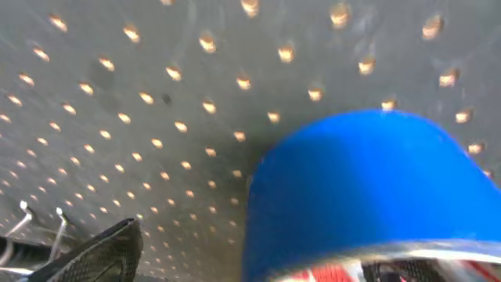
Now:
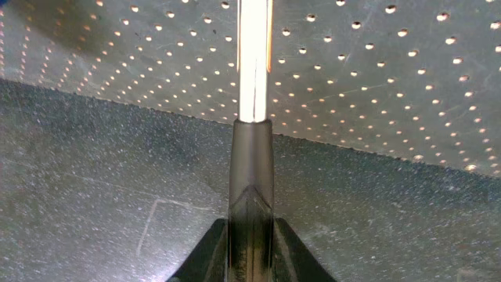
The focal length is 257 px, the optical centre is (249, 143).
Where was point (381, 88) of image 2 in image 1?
out of view
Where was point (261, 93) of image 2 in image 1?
moved
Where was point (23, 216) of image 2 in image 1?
out of view
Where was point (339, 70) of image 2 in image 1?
out of view
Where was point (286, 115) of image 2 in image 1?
out of view
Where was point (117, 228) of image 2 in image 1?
out of view
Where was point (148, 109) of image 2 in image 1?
out of view
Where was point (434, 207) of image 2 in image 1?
out of view
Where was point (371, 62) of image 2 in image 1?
out of view
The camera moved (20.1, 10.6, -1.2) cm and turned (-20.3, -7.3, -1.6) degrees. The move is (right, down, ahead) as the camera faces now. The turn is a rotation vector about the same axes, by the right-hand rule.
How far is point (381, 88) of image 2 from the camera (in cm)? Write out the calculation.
Match in image 1: out of view, so can't triangulate
Estimated depth ≈ 18.5 cm
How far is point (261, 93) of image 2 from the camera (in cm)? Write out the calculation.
Match in image 1: it moved, so can't triangulate
Estimated depth ≈ 8.0 cm
